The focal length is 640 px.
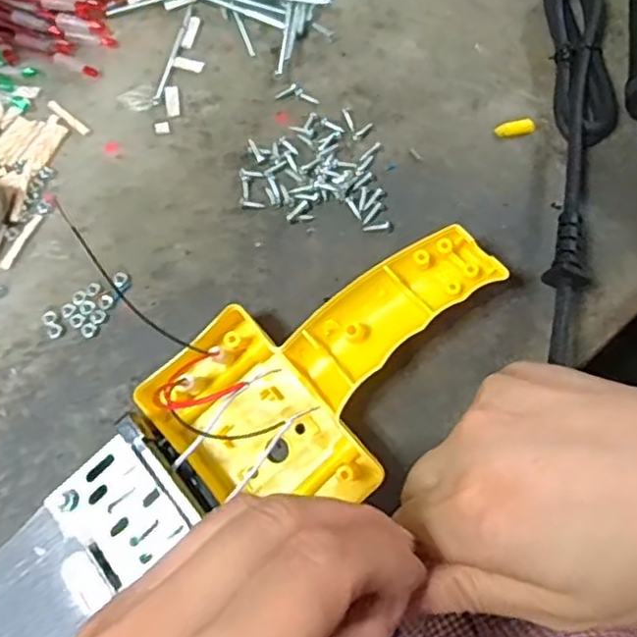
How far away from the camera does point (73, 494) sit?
0.280 meters

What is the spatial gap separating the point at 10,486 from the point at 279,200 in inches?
7.03

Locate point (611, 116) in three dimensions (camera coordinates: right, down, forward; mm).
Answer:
(160, -111, 327)

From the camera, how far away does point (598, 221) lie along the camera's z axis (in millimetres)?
319

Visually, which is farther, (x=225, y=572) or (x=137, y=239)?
(x=137, y=239)

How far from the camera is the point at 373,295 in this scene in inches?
11.27

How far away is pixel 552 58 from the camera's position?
340mm

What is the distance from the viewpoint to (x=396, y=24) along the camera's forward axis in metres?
0.361

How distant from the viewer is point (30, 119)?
1.161 feet

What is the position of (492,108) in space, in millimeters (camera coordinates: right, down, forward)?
(98, -119, 341)

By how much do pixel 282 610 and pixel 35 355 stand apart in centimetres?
21.9

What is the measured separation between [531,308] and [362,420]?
98 mm

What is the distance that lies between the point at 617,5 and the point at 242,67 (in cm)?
22.4

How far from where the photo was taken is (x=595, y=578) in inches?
6.90

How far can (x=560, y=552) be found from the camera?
17.7cm

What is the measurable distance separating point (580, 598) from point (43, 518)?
0.208 metres

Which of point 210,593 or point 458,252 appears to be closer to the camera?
point 210,593

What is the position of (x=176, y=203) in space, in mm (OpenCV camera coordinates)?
(-75, -63, 339)

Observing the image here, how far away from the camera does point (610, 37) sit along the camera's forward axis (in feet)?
1.136

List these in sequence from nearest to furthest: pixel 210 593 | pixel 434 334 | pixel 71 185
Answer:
pixel 210 593, pixel 434 334, pixel 71 185

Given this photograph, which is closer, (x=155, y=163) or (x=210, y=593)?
(x=210, y=593)

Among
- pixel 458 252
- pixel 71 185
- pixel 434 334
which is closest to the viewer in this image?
pixel 458 252
